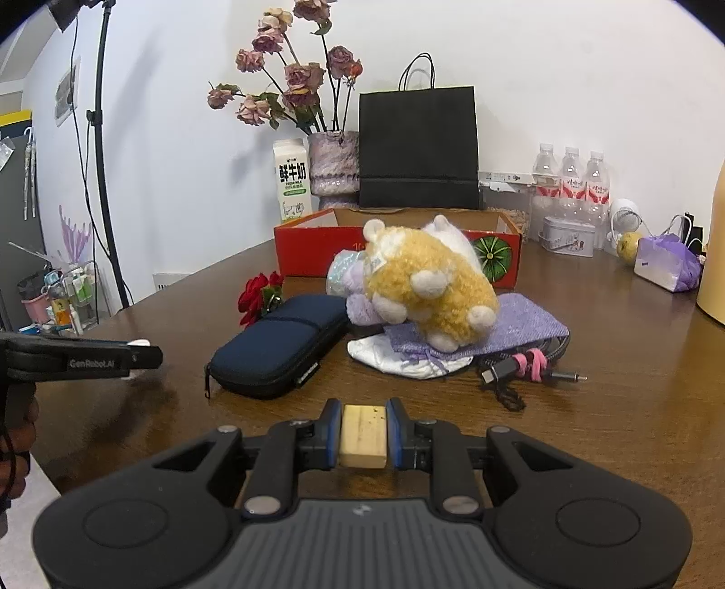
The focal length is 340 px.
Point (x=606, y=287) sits three hundred ninety-three millimetres from the camera.
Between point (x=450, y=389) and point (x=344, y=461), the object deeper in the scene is point (x=450, y=389).
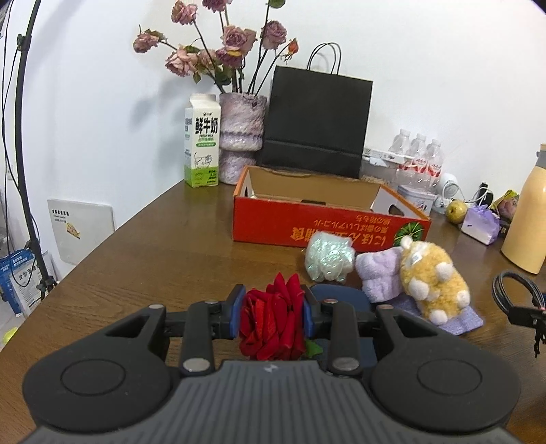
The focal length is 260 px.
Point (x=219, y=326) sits ninety-seven millimetres from the camera.
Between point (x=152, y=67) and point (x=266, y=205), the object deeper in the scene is point (x=152, y=67).
